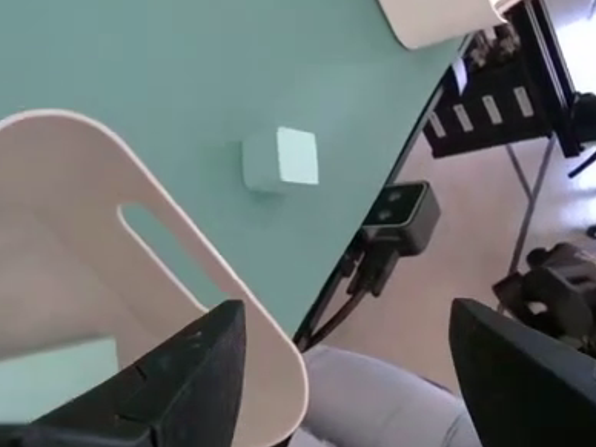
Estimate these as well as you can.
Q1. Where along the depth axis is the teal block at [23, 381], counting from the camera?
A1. 18.0 cm

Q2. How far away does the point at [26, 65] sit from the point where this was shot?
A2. 20.9 cm

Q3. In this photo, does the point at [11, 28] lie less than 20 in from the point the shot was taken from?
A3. Yes

